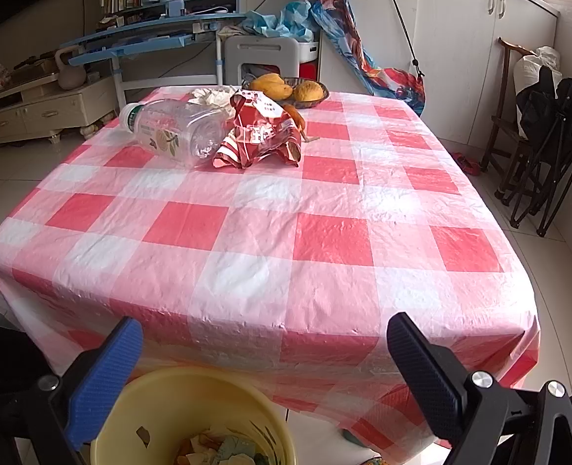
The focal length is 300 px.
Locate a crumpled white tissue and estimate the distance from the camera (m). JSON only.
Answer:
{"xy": [211, 96], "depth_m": 0.388}

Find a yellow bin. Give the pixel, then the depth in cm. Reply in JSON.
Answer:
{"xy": [196, 450], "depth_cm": 39.2}

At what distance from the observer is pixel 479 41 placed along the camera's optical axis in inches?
37.43

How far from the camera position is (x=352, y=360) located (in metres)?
0.177

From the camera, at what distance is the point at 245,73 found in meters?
1.221

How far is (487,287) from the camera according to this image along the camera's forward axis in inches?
7.28

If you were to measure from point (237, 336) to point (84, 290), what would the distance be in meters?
0.110

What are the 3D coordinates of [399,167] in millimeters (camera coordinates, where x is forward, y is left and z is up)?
(316, -127, 72)

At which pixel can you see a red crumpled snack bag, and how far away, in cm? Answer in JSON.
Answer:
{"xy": [260, 134], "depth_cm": 32.5}

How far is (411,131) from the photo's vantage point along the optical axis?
0.408 meters

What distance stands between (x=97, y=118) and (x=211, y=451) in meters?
1.629

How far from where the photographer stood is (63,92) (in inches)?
45.84

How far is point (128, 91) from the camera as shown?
1.408 meters

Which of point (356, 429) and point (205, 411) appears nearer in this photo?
point (356, 429)

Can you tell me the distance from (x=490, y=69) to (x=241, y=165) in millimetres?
1414

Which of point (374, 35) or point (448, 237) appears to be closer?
point (448, 237)

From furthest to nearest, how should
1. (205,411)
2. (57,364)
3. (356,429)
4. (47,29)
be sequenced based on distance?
(47,29) → (205,411) → (356,429) → (57,364)

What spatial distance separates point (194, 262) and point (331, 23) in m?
1.199

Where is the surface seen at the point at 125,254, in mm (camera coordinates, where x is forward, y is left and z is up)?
(196, 115, -16)

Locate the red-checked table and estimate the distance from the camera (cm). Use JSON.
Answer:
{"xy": [265, 229], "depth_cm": 22.8}

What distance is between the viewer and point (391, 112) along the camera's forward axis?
466 millimetres

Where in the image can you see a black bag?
(555, 135)

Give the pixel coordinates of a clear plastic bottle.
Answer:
[176,131]
